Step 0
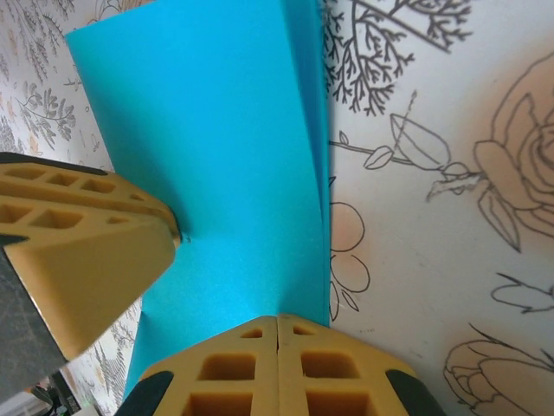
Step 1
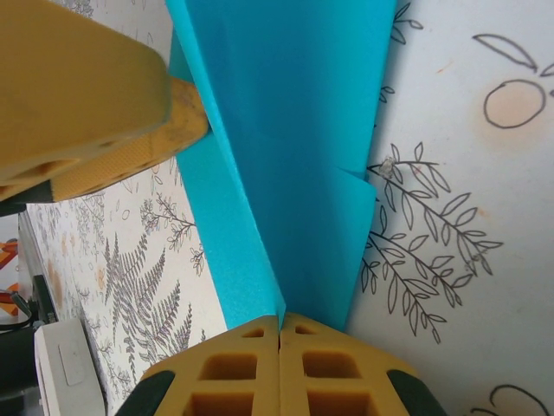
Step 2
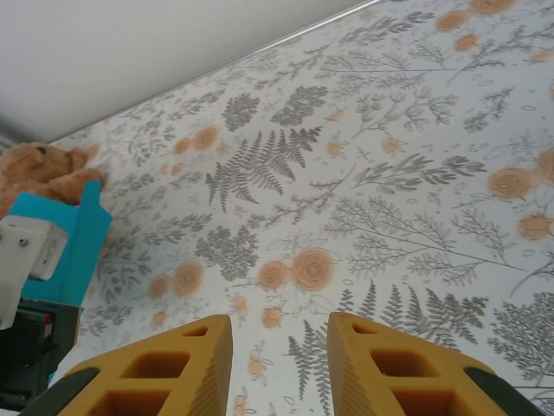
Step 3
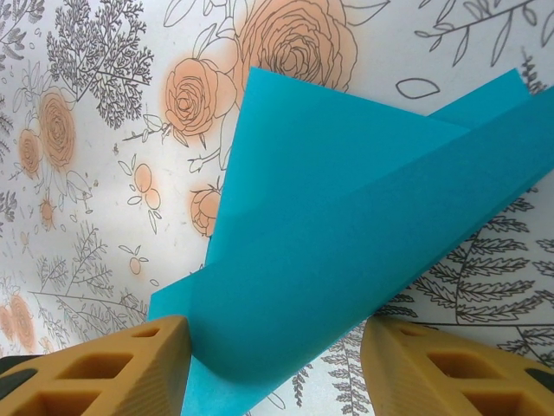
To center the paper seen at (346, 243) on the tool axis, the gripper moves 0.015 meters right and 0.030 meters up.
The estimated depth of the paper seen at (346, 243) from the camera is 0.079 meters.
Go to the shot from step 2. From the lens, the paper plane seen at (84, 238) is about 0.339 meters away.
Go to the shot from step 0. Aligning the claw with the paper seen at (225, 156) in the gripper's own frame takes 0.014 meters left and 0.046 meters up.
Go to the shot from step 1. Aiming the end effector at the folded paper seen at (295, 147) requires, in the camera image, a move up.
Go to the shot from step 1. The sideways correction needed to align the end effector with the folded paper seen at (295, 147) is 0.004 meters right.
